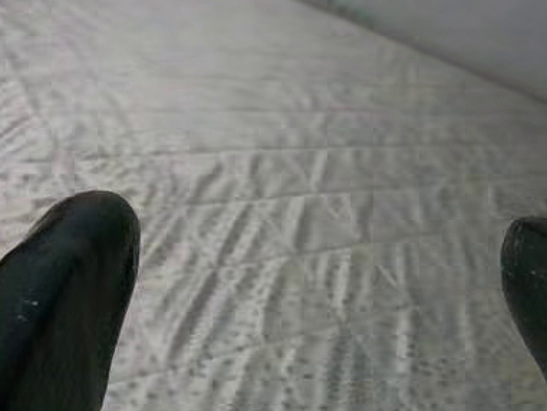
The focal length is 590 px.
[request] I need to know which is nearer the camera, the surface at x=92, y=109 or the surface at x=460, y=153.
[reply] surface at x=92, y=109
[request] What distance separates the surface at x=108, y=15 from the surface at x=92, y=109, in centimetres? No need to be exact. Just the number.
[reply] 30
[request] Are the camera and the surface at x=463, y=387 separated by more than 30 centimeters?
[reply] Yes
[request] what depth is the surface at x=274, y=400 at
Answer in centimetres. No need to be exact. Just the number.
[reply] 49
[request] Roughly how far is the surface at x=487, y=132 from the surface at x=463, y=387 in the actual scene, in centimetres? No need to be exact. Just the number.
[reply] 64
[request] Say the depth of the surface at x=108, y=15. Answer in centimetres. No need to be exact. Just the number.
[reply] 96
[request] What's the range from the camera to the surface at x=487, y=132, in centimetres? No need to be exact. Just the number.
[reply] 108
